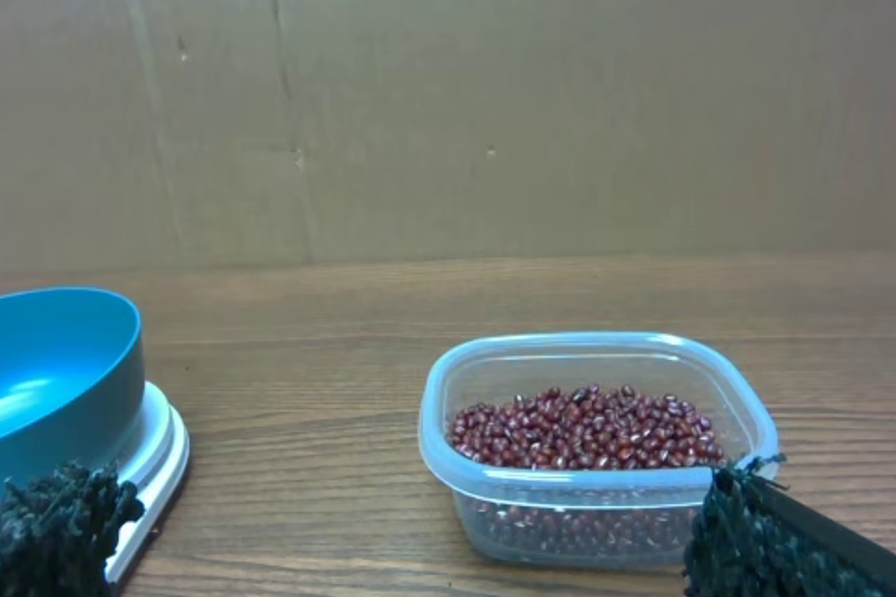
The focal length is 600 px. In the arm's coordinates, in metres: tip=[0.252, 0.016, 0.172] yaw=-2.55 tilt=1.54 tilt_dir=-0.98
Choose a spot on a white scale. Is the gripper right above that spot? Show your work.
White scale: pixel (153, 468)
Spot straight below the gripper: below the image
Error right in the image ≈ -0.159 m
Error up in the image ≈ 0.186 m
Image right, in the arm's axes = (cos(yaw), sin(yaw)) = (cos(-2.55), sin(-2.55)) = (-0.830, -0.558)
Image up, in the arm's axes = (-sin(yaw), cos(yaw)) = (0.558, -0.830)
Move = error right · image right + error up · image up = -0.159 · (-0.830, -0.558) + 0.186 · (0.558, -0.830) = (0.236, -0.066) m
Goal = tip + move = (0.252, 0.016) + (0.236, -0.066) = (0.488, -0.050) m
Distance to move = √(0.236² + (-0.066)²) = 0.245 m
Lined up (within 0.02 m)? 0.245 ≥ 0.02, so no
